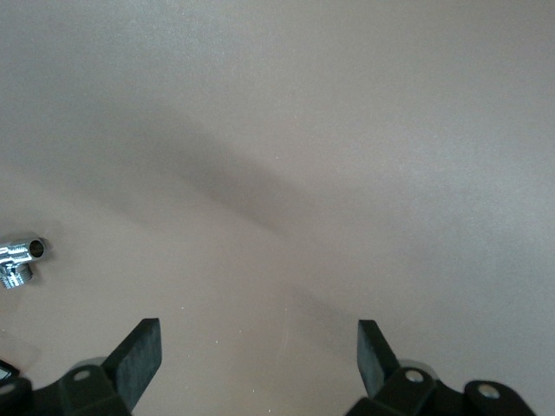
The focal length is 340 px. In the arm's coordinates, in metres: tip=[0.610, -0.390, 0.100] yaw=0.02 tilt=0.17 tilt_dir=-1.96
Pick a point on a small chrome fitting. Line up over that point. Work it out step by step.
Small chrome fitting: pixel (20, 253)
Where the gripper would land: (276, 258)
Gap right in the image ≈ -0.201 m
Gap up in the image ≈ 0.009 m
Image right, in the arm's axes = (cos(yaw), sin(yaw)) = (cos(0.02), sin(0.02)) = (1.000, 0.020)
Image up, in the arm's axes = (-sin(yaw), cos(yaw)) = (-0.020, 1.000)
Move = gap right × image right + gap up × image up = -0.201 × (1.000, 0.020) + 0.009 × (-0.020, 1.000) = (-0.201, 0.005) m
Goal = tip + move = (0.610, -0.390) + (-0.201, 0.005) = (0.409, -0.385) m
Length of the move = √((-0.201)² + 0.005²) = 0.201 m
Lined up to begin with (within 0.02 m)? 0.201 ≥ 0.02, so no
